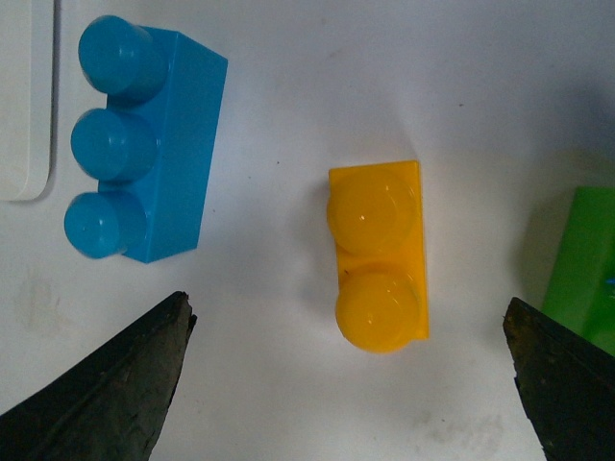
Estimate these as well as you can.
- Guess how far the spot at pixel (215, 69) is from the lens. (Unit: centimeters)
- 17.3 centimeters.
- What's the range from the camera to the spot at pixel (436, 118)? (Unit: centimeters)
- 15.3 centimeters.
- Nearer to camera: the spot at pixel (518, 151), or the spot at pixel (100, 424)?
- The spot at pixel (100, 424).
